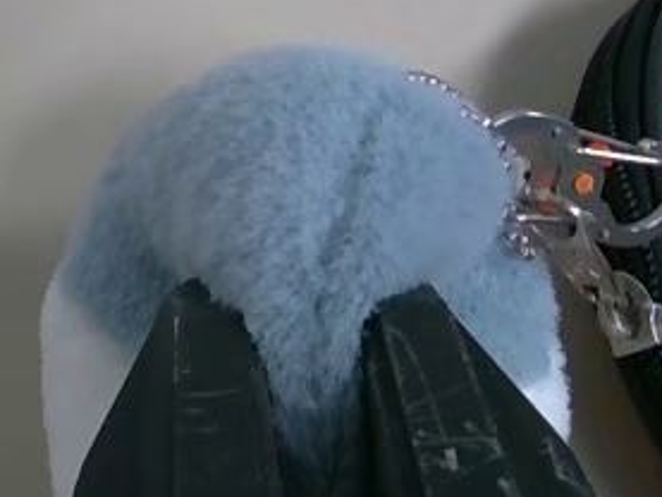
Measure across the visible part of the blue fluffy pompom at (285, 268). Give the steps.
Actual span ≈ 5.0 cm
Edges: (41, 315), (503, 227)
Span in pixels = √((503 - 41)² + (315 - 227)²) = 470 px
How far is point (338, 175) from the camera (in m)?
0.086
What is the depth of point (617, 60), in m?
0.162
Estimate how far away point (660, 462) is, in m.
0.150
